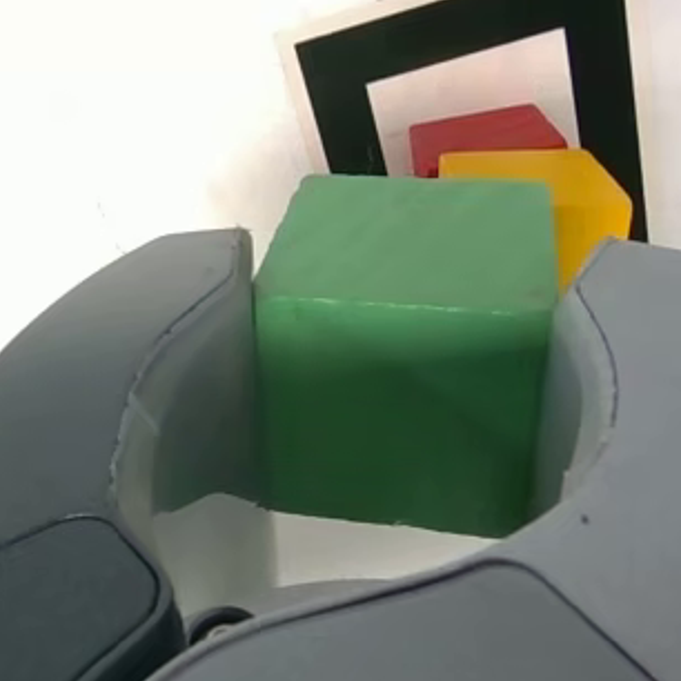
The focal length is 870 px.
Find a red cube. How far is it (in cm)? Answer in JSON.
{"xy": [484, 136], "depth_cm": 25.9}
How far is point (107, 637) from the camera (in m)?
0.07
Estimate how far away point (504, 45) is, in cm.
26.5
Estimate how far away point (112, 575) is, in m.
0.07
